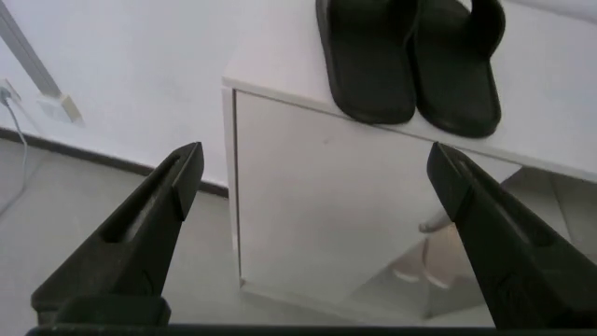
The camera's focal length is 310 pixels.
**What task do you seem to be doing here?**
Tidying or moving slippers

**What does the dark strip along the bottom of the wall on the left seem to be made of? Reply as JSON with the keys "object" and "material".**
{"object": "dark strip along the bottom of the wall", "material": "plastic or painted wood"}

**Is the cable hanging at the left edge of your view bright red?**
No, the cable at the left edge is a pale bluish grey, not bright red.

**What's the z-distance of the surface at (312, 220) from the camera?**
43.9 cm

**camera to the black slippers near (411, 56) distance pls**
30.0 cm

